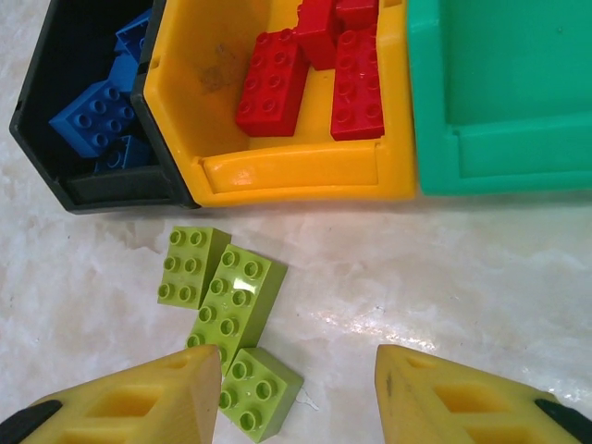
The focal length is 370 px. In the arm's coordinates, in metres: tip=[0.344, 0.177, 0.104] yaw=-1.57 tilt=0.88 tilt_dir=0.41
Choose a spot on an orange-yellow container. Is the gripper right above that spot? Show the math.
Orange-yellow container: pixel (204, 46)
Where the gripper would land: (383, 358)
Offset right in the image ≈ -0.069 m
Offset up in the image ≈ 0.162 m
Image right, in the arm's axes = (cos(yaw), sin(yaw)) = (cos(-1.57), sin(-1.57)) = (0.001, -1.000)
Image up, in the arm's axes = (-sin(yaw), cos(yaw)) = (1.000, 0.001)
Move = offset right × image right + offset up × image up = -0.069 × (0.001, -1.000) + 0.162 × (1.000, 0.001) = (0.162, 0.069) m
New position = tip + move = (0.344, 0.177) + (0.162, 0.069) = (0.506, 0.246) m
Distance to move = √(0.162² + 0.069²) = 0.176 m
Lined up (within 0.02 m)? 0.176 ≥ 0.02, so no
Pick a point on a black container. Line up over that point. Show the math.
Black container: pixel (72, 55)
Where the gripper would land: (383, 358)
Offset right in the image ≈ -0.187 m
Offset up in the image ≈ 0.202 m
Image right, in the arm's axes = (cos(yaw), sin(yaw)) = (cos(-1.57), sin(-1.57)) = (0.001, -1.000)
Image up, in the arm's axes = (-sin(yaw), cos(yaw)) = (1.000, 0.001)
Move = offset right × image right + offset up × image up = -0.187 × (0.001, -1.000) + 0.202 × (1.000, 0.001) = (0.202, 0.187) m
New position = tip + move = (0.344, 0.177) + (0.202, 0.187) = (0.546, 0.364) m
Distance to move = √(0.202² + 0.187²) = 0.275 m
Lined up to begin with (within 0.02 m)? 0.275 ≥ 0.02, so no
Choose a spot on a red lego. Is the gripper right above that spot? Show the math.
Red lego: pixel (268, 111)
Where the gripper would land: (383, 358)
Offset right in the image ≈ -0.047 m
Offset up in the image ≈ 0.133 m
Image right, in the arm's axes = (cos(yaw), sin(yaw)) = (cos(-1.57), sin(-1.57)) = (0.001, -1.000)
Image up, in the arm's axes = (-sin(yaw), cos(yaw)) = (1.000, 0.001)
Move = offset right × image right + offset up × image up = -0.047 × (0.001, -1.000) + 0.133 × (1.000, 0.001) = (0.133, 0.047) m
New position = tip + move = (0.344, 0.177) + (0.133, 0.047) = (0.477, 0.224) m
Distance to move = √(0.133² + 0.047²) = 0.141 m
Lined up (within 0.02 m)? 0.141 ≥ 0.02, so no
